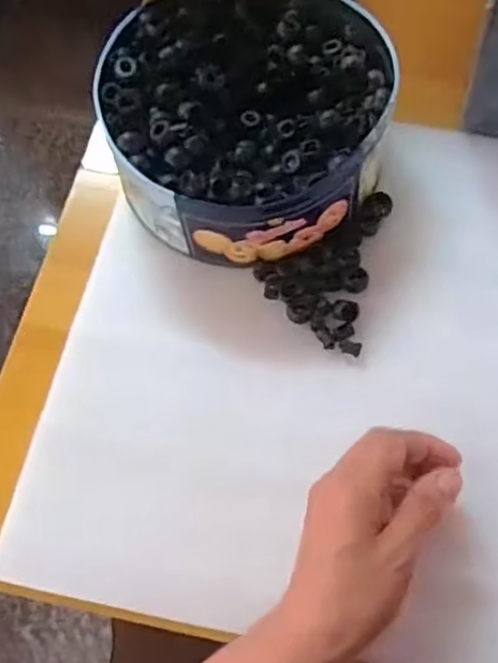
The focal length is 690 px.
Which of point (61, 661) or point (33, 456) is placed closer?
point (33, 456)

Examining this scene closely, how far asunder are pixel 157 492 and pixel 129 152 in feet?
0.708

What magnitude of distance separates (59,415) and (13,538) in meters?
0.078

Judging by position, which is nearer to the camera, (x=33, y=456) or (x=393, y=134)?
(x=33, y=456)

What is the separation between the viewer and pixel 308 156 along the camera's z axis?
17.95 inches

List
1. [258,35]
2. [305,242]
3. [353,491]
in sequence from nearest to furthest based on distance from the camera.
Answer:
[353,491] < [305,242] < [258,35]

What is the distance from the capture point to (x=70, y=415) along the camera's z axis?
44.2 centimetres

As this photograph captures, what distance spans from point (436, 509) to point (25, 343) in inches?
11.26

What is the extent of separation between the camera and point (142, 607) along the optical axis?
1.393ft

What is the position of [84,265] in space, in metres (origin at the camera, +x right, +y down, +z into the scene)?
(-0.116, -0.046, 0.494)

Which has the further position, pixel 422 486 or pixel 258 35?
pixel 258 35

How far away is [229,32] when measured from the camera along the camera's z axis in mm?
501

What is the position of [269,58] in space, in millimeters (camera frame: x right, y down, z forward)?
(15, -194, 499)

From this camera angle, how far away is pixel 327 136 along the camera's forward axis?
0.468 m

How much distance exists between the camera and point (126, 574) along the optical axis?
42.8 centimetres

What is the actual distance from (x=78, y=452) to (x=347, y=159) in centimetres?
24.9

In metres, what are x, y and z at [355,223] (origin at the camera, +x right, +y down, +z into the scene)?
(0.072, -0.072, 0.462)

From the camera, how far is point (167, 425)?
45.8cm

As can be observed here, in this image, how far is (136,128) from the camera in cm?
43.4

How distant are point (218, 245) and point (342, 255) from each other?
3.25 inches

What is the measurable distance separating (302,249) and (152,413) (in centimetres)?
14.7

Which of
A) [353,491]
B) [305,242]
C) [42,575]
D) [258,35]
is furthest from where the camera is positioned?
[258,35]

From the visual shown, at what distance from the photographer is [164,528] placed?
0.444m
